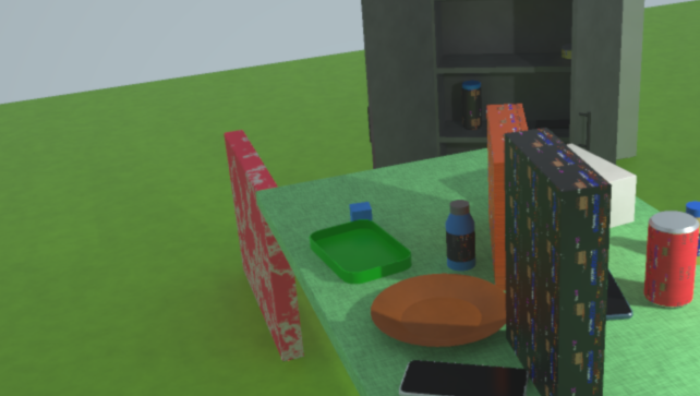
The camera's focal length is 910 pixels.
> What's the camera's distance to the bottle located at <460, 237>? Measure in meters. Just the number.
1.4
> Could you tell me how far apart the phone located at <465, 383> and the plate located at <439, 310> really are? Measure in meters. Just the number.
0.2
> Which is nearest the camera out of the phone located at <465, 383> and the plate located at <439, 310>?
phone
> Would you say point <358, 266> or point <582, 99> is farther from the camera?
point <582, 99>
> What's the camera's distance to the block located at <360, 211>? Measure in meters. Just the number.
1.5
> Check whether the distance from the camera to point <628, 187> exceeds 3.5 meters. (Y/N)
N
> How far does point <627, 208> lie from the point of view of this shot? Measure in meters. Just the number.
1.5
